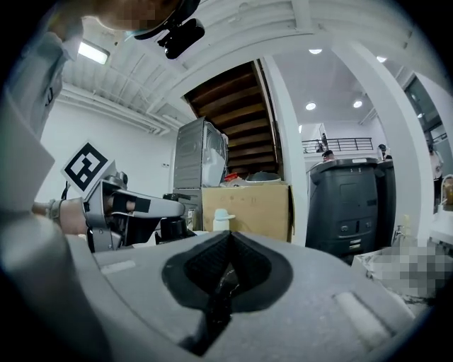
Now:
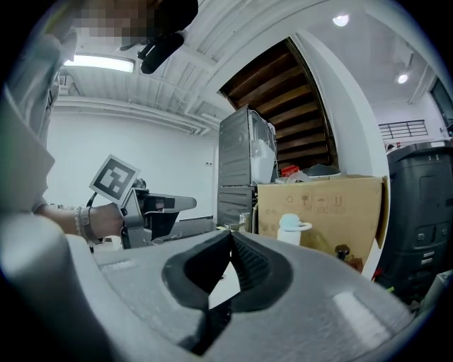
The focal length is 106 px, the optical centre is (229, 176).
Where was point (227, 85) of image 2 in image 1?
[192, 92]
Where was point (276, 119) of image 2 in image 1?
[231, 130]
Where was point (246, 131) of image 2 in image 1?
[200, 141]
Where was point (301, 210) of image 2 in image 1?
[233, 207]
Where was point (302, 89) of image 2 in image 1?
[257, 106]
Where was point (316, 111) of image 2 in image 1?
[266, 126]
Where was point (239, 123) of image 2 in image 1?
[195, 132]
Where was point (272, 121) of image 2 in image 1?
[228, 132]
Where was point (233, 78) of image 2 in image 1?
[198, 86]
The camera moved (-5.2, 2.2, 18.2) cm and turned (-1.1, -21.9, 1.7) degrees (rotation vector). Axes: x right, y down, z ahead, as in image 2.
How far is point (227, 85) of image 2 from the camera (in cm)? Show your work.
Same point in image 1: (192, 92)
Lens distortion: too large to triangulate
Estimated depth ≈ 155.1 cm
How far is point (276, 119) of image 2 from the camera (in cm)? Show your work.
Same point in image 1: (231, 130)
Lens distortion: too large to triangulate
Estimated depth ≈ 163.4 cm
